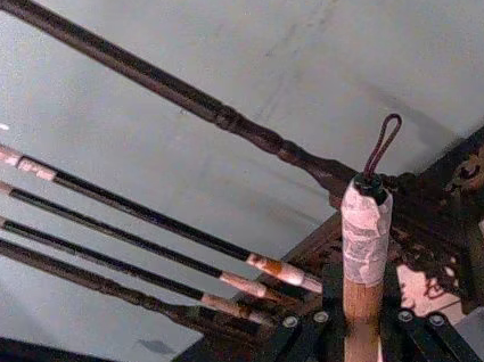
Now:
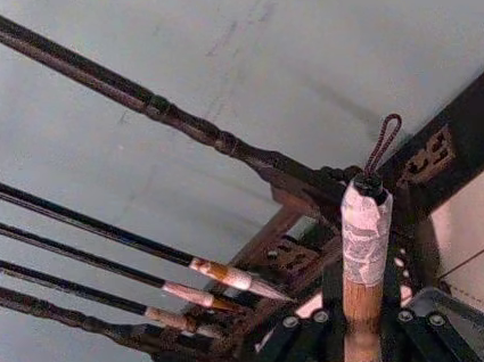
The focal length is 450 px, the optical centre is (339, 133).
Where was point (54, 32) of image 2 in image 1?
[123, 30]
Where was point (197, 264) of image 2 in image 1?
[254, 260]
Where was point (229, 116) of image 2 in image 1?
[284, 113]
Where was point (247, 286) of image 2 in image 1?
[300, 281]
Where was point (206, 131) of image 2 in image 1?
[271, 140]
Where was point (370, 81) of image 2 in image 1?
[425, 84]
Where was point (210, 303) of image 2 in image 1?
[262, 294]
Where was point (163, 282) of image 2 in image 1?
[220, 273]
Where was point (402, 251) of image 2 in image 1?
[453, 260]
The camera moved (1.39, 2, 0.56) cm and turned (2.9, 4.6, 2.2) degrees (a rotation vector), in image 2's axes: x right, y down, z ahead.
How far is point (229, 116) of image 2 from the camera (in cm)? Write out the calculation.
Same point in image 1: (284, 113)
Lens distortion: small
Without the rotation = (284, 113) rotated by (-2.9, -4.6, -2.2) degrees = (247, 139)
Parallax in y = 139 - 116 = 23 px
Pixels from centre = 139 - 133 = 6 px
Depth = (focal length * move down - pixels from centre * move ahead) / parallax = (450 * 2 - 6 * 0.56) / 23 = (900 - 3.36) / 23 = 896.64 / 23 = 39.0 cm
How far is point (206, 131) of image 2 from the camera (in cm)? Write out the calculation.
Same point in image 1: (271, 140)
Lens distortion: small
Without the rotation = (271, 140) rotated by (-2.9, -4.6, -2.2) degrees = (234, 166)
Parallax in y = 166 - 131 = 35 px
Pixels from centre = 166 - 133 = 33 px
Depth = (focal length * move down - pixels from centre * move ahead) / parallax = (450 * 2 - 33 * 0.56) / 35 = (900 - 18.48) / 35 = 881.52 / 35 = 25.2 cm
